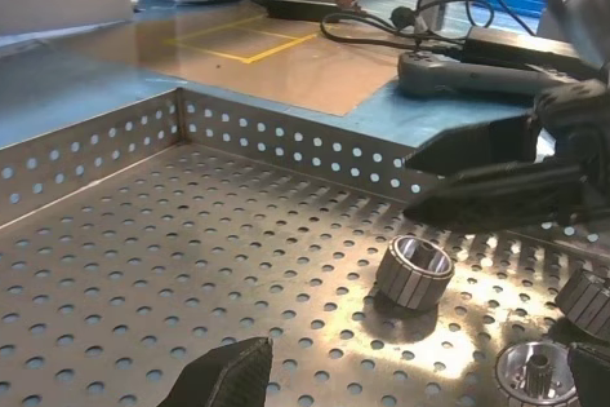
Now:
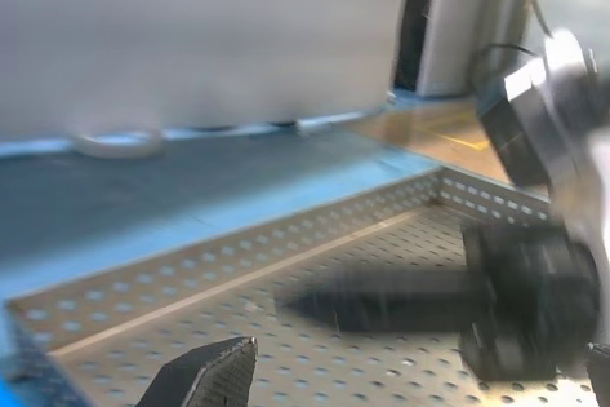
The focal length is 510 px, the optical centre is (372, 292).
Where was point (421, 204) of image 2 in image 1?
[158, 145]
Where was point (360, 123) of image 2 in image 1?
[88, 40]
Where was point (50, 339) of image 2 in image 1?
out of view
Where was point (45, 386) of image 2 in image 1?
out of view
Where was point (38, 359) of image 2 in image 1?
out of view
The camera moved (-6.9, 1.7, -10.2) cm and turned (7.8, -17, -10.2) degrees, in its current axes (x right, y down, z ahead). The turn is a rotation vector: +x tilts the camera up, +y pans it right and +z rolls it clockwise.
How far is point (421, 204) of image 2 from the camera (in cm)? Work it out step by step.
In image 1: (158, 145)
Lens distortion: small
Corrected for the turn = (158, 145) rotated by (-7.8, 17, 10.2) degrees = (344, 206)
Disparity in x = 344 - 421 = -77 px
Pixels from centre = 344 - 372 = -28 px
Depth = (focal length · move right - pixels from centre · move ahead) / disparity = (510 · (-6.9) - (-28) · (-10.2)) / (-77) = (-3519 - 285.6) / (-77) = -3804.6 / (-77) = 49.4 cm
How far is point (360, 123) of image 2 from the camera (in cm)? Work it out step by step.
In image 1: (88, 40)
Lens distortion: too large to triangulate
Depth by eye ≈ 73.9 cm
